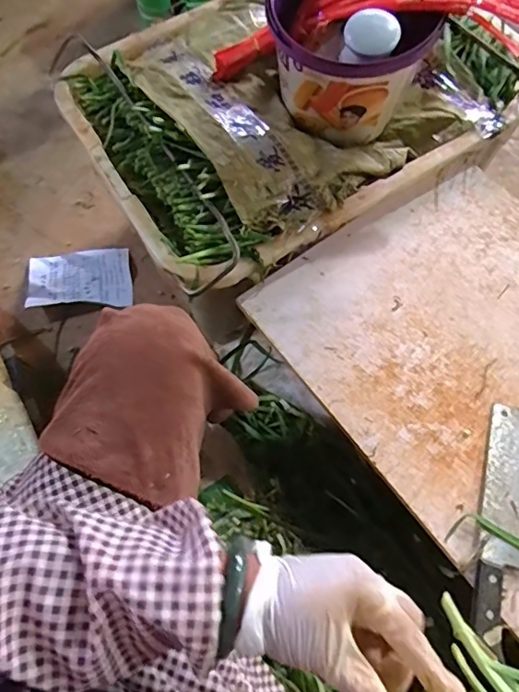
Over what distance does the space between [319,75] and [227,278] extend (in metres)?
0.262

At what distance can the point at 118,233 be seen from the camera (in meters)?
1.077

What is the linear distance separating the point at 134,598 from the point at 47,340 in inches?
31.40

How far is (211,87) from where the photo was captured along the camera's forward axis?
2.344 ft

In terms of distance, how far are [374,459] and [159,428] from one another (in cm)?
26.2

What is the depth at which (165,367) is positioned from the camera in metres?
0.463

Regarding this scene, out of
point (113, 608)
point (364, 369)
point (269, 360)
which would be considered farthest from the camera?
point (269, 360)

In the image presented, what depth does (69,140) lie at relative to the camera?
3.770ft

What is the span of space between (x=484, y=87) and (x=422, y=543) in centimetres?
64.2

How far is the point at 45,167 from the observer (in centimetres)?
115.2

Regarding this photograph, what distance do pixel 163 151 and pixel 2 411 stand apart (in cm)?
45.7

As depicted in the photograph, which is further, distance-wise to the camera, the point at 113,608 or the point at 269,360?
the point at 269,360

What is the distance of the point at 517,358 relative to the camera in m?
0.632

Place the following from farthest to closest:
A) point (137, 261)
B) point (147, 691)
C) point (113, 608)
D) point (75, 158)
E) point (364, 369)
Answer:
point (75, 158) → point (137, 261) → point (364, 369) → point (147, 691) → point (113, 608)

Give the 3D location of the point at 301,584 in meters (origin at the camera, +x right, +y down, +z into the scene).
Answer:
(0.025, 0.145, 0.322)

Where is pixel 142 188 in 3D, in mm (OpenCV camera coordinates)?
(-176, -237, 760)

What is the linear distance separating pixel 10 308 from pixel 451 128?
0.837 metres

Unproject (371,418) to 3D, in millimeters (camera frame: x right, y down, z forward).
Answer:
(129, 84, 609)

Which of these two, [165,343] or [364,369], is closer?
[165,343]

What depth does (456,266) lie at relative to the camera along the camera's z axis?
68.1 centimetres

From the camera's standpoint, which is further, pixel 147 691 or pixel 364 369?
pixel 364 369

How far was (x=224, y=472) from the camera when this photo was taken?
2.316 feet

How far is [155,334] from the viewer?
1.537 ft
